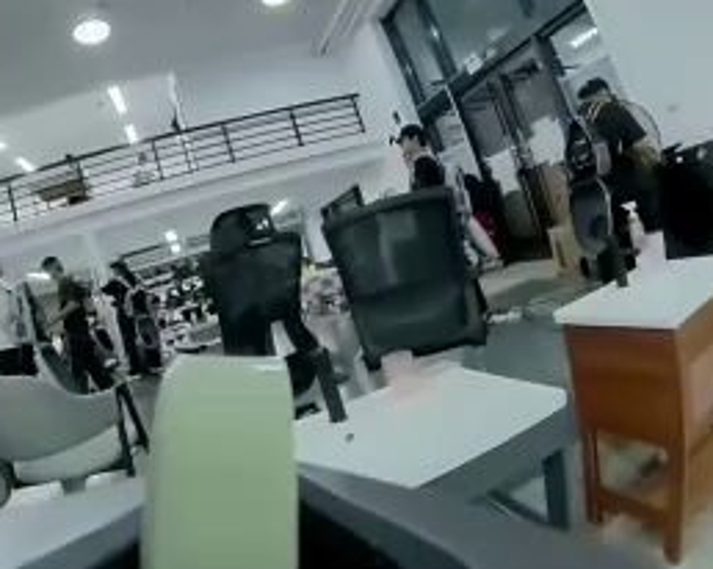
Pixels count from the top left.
Query: Give me the range from the camera to the white sink near (451, 418). Report lengths in m.
Result: 0.88
Query: Could you estimate how far the spot at pixel (509, 158) is from the camera? Report lengths in m.
Result: 5.33
Query: What is the true 3D distance from the white sink near (451, 418) to the spot at pixel (150, 161)? Report lengths in m.
Result: 6.57
Query: Tell me which of the spot at pixel (537, 15) and the spot at pixel (451, 388) is more distant from the lens.
Result: spot at pixel (537, 15)
Query: What's the camera's distance to the spot at pixel (150, 161)? Report lengths in m.
Result: 5.97
Query: How much deeper does the spot at pixel (197, 98) sit in the image than the spot at pixel (576, 349)? Report lengths in m.
Result: 4.93
Query: The spot at pixel (106, 45) — depth? Report lengths in m.
Result: 5.14
